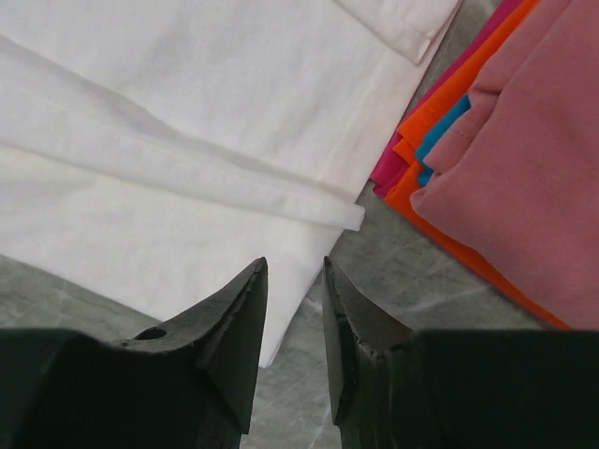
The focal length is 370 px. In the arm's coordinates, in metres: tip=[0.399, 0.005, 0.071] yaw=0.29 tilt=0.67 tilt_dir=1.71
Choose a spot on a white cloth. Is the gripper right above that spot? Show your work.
White cloth: pixel (256, 105)
Where the gripper would land: (286, 233)
Error right in the picture ≈ -0.014 m
Error up in the picture ≈ 0.068 m
Picture right, in the arm's axes = (cos(yaw), sin(yaw)) = (cos(0.29), sin(0.29)) = (0.958, 0.286)
Picture up, in the arm's axes = (-sin(yaw), cos(yaw)) = (-0.286, 0.958)
Move = error right × picture right + error up × picture up = -0.014 × (0.958, 0.286) + 0.068 × (-0.286, 0.958) = (-0.033, 0.061) m
Goal = tip + move = (0.399, 0.005) + (-0.033, 0.061) = (0.366, 0.066) m
Length of the move = √((-0.033)² + 0.061²) = 0.069 m
Lined up (within 0.02 m)? 0.069 ≥ 0.02, so no
